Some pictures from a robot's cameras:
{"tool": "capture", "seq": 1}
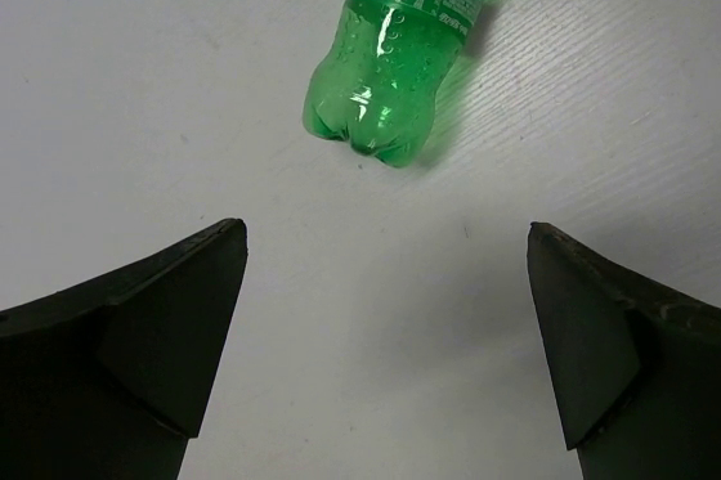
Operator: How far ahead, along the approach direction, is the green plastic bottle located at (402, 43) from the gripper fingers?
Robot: around 10.4cm
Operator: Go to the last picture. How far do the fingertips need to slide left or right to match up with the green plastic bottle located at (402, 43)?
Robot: 0.5cm to the right
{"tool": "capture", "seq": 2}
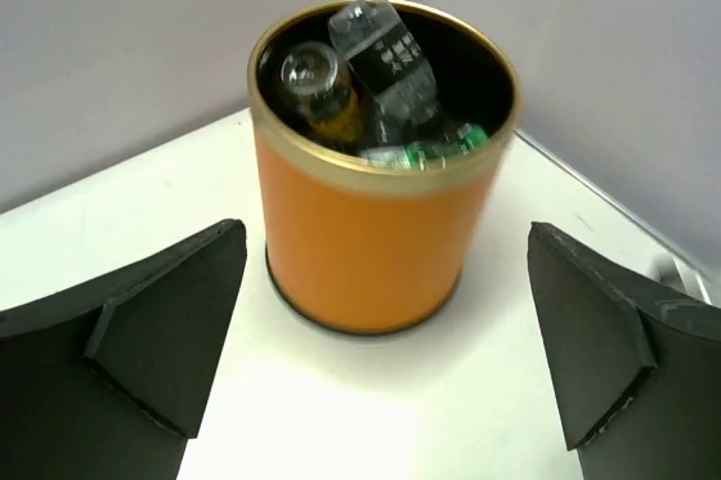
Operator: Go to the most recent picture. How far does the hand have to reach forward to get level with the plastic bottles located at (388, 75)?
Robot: around 24.8cm
